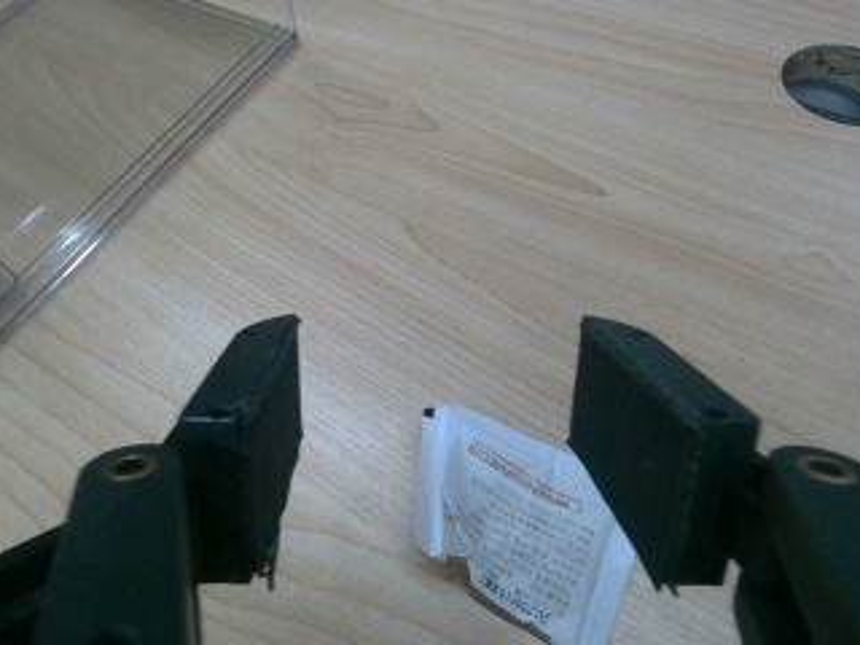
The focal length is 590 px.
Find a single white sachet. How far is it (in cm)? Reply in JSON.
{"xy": [520, 517], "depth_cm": 15.7}
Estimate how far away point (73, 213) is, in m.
0.229
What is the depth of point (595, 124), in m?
0.234
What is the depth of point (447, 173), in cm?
22.7
